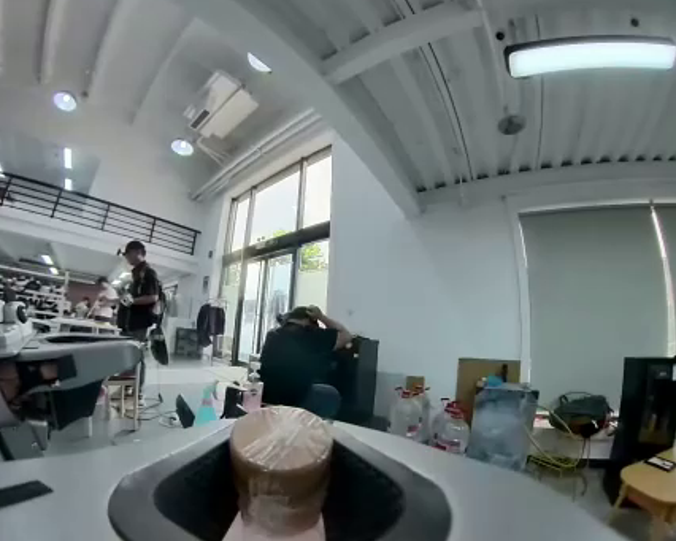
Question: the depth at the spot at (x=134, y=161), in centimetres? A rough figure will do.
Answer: 502cm

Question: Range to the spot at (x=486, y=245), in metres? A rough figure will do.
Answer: 2.65m

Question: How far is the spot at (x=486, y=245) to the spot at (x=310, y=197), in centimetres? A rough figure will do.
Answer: 337cm

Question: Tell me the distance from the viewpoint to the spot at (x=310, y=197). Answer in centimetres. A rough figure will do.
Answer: 487cm

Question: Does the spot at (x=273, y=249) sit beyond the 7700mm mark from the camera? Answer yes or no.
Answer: no

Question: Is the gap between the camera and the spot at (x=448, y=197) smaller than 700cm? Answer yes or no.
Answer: yes

